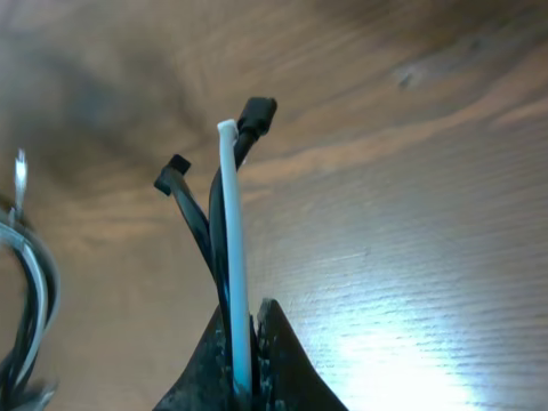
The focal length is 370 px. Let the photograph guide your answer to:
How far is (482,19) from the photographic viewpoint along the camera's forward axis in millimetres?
212

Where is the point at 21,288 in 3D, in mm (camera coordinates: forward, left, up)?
(394, 288, -94)

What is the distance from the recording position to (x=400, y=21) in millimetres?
227

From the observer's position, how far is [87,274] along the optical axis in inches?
13.79

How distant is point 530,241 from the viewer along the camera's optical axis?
0.215 m

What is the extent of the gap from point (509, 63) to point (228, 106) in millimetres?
173

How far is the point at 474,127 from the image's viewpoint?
0.219m

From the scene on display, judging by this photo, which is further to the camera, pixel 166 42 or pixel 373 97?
pixel 166 42

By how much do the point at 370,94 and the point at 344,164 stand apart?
47mm

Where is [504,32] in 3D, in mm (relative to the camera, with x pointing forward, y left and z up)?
(209, -123, 93)

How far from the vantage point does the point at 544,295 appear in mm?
215

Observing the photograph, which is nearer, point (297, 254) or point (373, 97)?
point (373, 97)

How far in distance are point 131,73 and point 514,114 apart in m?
0.275

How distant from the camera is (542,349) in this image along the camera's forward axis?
0.218 metres

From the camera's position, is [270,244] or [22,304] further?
[22,304]

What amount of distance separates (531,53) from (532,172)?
0.206 feet

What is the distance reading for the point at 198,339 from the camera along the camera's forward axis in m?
0.307
